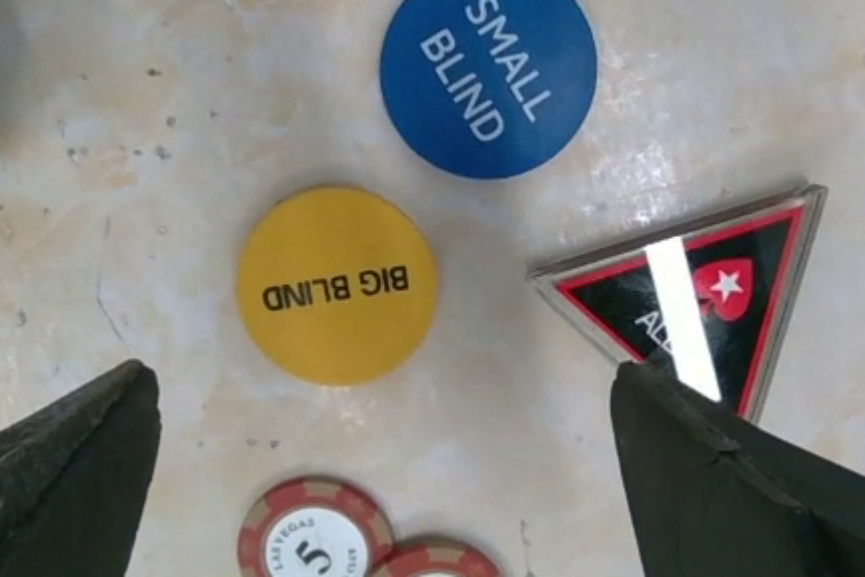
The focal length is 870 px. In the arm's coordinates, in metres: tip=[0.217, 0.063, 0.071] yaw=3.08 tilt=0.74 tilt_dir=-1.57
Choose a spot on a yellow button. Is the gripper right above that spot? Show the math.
Yellow button: pixel (339, 281)
Where the gripper would land: (408, 313)
Gap right in the image ≈ -0.016 m
Gap up in the image ≈ 0.007 m
Image right, in the arm's axes = (cos(yaw), sin(yaw)) = (cos(3.08), sin(3.08)) = (-0.998, 0.062)
Image up, in the arm's axes = (-sin(yaw), cos(yaw)) = (-0.062, -0.998)
Move = gap right · image right + gap up · image up = -0.016 · (-0.998, 0.062) + 0.007 · (-0.062, -0.998) = (0.016, -0.008) m
Target = tip + move = (0.217, 0.063) + (0.016, -0.008) = (0.233, 0.055) m
Distance to move = √(0.016² + (-0.008)²) = 0.018 m
Lined up (within 0.02 m)? 0.018 < 0.02, so yes
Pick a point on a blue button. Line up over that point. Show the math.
Blue button: pixel (485, 71)
Where the gripper would land: (408, 313)
Gap right in the image ≈ 0.017 m
Gap up in the image ≈ 0.056 m
Image right, in the arm's axes = (cos(yaw), sin(yaw)) = (cos(3.08), sin(3.08)) = (-0.998, 0.062)
Image up, in the arm's axes = (-sin(yaw), cos(yaw)) = (-0.062, -0.998)
Move = gap right · image right + gap up · image up = 0.017 · (-0.998, 0.062) + 0.056 · (-0.062, -0.998) = (-0.020, -0.055) m
Target = tip + move = (0.217, 0.063) + (-0.020, -0.055) = (0.197, 0.008) m
Distance to move = √((-0.020)² + (-0.055)²) = 0.059 m
Lined up before moving (within 0.02 m)? 0.059 ≥ 0.02, so no
